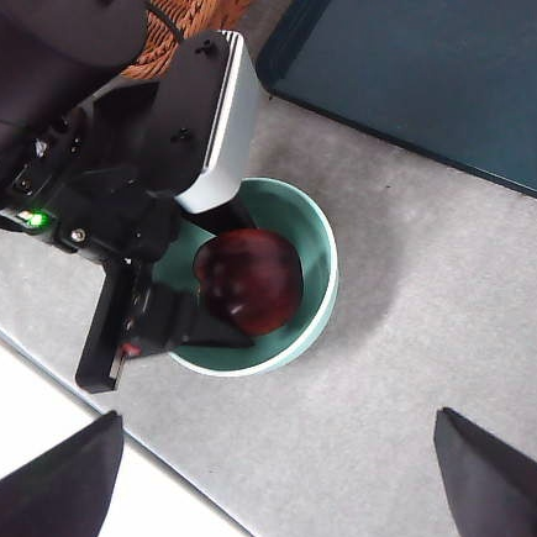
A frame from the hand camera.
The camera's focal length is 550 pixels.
Increasing the gripper's distance from the basket at (154, 56) requires a lateral move to the right.
The answer for where the teal bowl at (282, 209) is vertically in the image relative to the basket at (154, 56) is down.
From the camera's view, relative to the basket at (154, 56), the teal bowl at (282, 209) is on the right.
